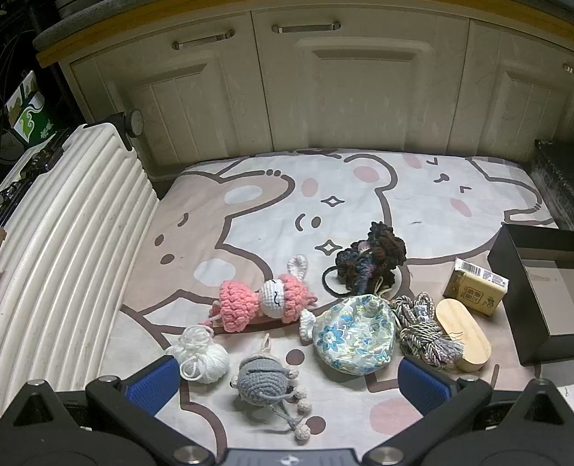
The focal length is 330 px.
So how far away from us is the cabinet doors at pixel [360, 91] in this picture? 53.2 cm or so.
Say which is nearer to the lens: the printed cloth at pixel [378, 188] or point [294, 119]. The printed cloth at pixel [378, 188] is closer to the camera.
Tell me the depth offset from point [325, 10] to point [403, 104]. Close to 9.9 cm.
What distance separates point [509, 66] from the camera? Approximately 42.9 cm.
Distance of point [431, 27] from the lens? Roughly 41.4 cm from the viewpoint.
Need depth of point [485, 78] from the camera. Depth: 46.2 cm.
